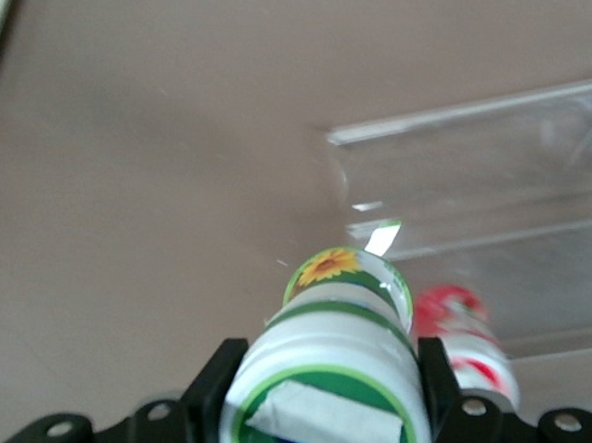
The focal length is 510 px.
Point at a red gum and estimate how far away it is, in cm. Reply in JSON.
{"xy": [463, 340], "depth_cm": 27.4}
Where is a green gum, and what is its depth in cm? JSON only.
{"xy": [335, 392], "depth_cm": 12.2}
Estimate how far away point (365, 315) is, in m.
0.141
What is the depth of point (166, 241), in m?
0.448
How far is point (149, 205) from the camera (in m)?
0.441
